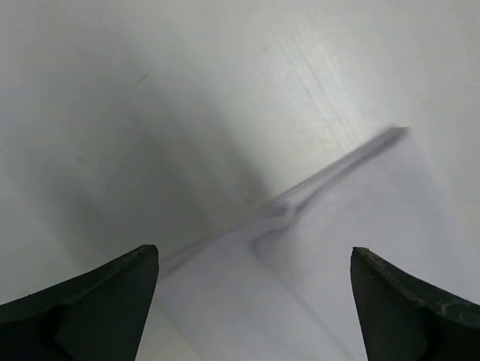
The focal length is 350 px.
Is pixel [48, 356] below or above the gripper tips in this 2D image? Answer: below
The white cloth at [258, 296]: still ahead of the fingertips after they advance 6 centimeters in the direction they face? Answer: no
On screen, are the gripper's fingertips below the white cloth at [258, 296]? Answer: no
